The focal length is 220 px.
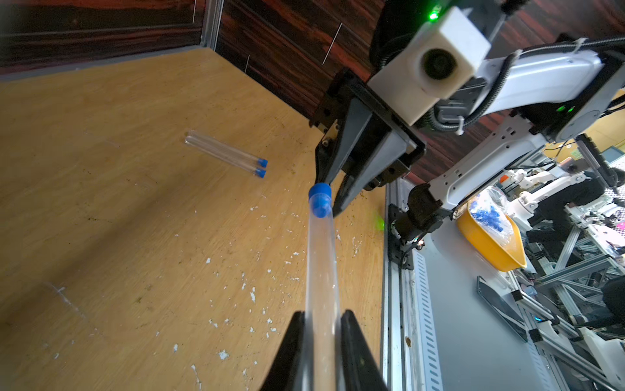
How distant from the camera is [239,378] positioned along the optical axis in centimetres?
26.0

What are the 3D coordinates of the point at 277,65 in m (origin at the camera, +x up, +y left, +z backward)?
(0.406, 0.138, -0.718)

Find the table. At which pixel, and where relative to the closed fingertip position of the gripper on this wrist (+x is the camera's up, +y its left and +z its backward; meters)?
(134, 220), offset (0.022, 0.257, -0.208)

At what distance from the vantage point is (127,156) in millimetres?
352

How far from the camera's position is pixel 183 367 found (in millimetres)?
242

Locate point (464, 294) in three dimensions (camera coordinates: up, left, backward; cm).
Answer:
(-24.4, -38.8, -59.1)

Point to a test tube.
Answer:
(321,264)

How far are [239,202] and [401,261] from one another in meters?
0.39

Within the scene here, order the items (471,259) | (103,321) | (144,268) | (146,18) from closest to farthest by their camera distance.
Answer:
(103,321) → (144,268) → (146,18) → (471,259)

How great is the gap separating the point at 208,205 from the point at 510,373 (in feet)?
2.40

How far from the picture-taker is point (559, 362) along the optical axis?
2.030 ft

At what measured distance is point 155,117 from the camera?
426 millimetres

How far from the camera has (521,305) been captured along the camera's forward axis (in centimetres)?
69.9

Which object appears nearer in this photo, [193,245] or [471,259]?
[193,245]

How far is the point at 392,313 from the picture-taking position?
0.43 metres

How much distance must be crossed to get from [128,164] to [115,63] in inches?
10.93

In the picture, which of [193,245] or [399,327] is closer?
[193,245]

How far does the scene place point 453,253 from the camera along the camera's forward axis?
69.6 cm

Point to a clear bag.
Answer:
(494, 200)

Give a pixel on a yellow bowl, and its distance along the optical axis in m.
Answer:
(497, 257), 0.739 m

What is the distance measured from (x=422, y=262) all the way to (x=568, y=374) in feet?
1.72
